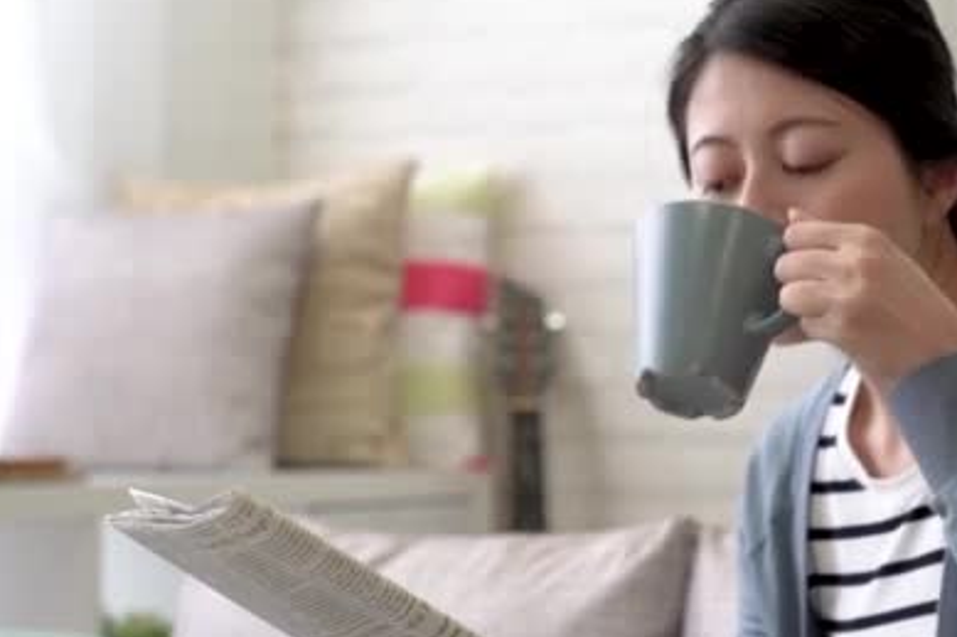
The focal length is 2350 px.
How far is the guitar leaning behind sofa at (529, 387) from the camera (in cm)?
344.1
